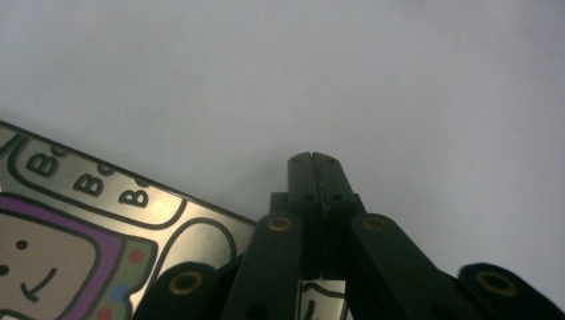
Depth comparison between pixel [381, 66] and the flat dark card at pixel [85, 234]: which is farther? Use a full sentence.
In this photo, of pixel [381, 66] and the flat dark card at pixel [85, 234], the more distant one is pixel [381, 66].
what is distance of pixel [64, 164] to the camera
Answer in m. Use a full sentence.
Pixel [64, 164] lies at roughly 0.10 meters from the camera.
What's the distance between pixel [436, 223] and the flat dark card at pixel [85, 234] (m)? Use a full sentence.
The estimated distance from the flat dark card at pixel [85, 234] to pixel [436, 223] is 0.13 meters.
Is pixel [8, 158] more in the foreground than pixel [436, 223]?
Yes.
